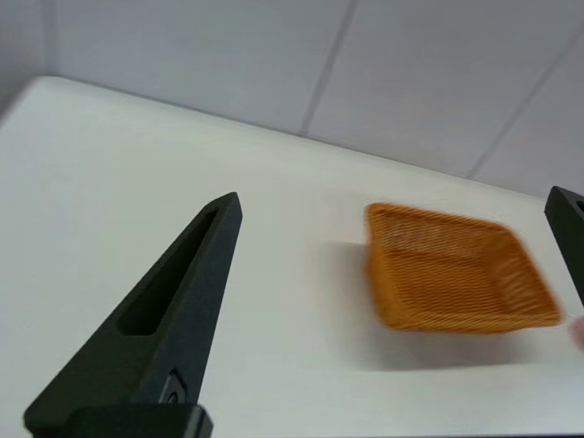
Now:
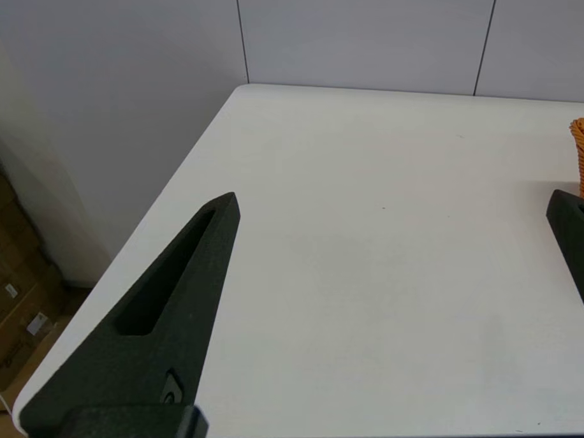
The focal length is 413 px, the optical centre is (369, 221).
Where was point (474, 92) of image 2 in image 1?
[302, 132]
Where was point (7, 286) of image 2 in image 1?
out of view
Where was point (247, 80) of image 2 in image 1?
[51, 70]
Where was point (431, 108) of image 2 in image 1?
[258, 145]
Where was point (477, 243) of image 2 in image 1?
[274, 305]
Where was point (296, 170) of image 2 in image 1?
[103, 212]
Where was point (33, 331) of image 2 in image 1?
out of view
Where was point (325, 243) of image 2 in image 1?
hidden
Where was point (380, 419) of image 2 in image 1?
out of view
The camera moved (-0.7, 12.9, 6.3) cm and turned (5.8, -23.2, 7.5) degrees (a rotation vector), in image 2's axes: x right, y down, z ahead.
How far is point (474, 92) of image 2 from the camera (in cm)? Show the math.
In image 1: (302, 132)
Lens distortion: small
Without the rotation = (302, 132) rotated by (-5.8, 23.2, -7.5) degrees = (463, 173)
Shift in y = 173 - 92 = 81 px
Pixels from centre = 173 - 221 = -48 px
Depth = (focal length · move down - pixels from centre · move ahead) / shift = (413 · 12.9 - (-48) · 6.3) / 81 = (5327.7 - (-302.4)) / 81 = 5630.1 / 81 = 69.5 cm
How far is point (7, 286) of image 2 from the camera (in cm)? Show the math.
In image 1: out of view, so can't triangulate
Depth by eye ≈ 91.6 cm
